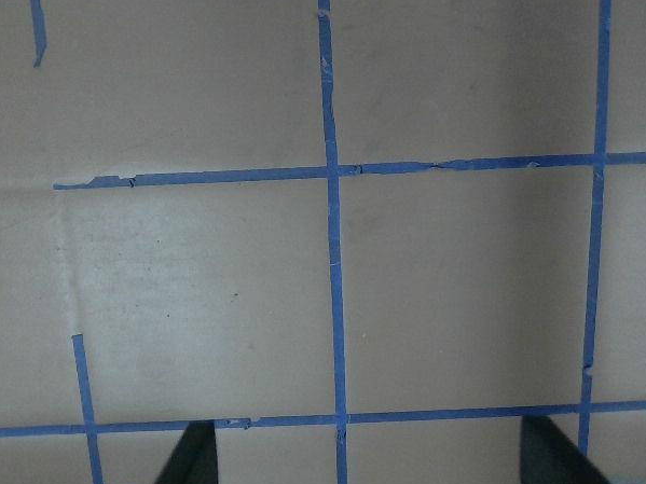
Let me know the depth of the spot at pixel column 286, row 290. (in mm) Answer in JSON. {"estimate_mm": 468}
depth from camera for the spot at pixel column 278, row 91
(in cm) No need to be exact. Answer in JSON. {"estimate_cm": 44}
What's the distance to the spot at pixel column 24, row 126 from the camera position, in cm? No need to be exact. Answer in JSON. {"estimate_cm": 44}
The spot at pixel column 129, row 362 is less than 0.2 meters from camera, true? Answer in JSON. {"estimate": false}
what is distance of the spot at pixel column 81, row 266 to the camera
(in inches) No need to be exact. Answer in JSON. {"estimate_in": 18}
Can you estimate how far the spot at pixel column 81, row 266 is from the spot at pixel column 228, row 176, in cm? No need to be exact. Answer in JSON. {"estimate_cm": 16}
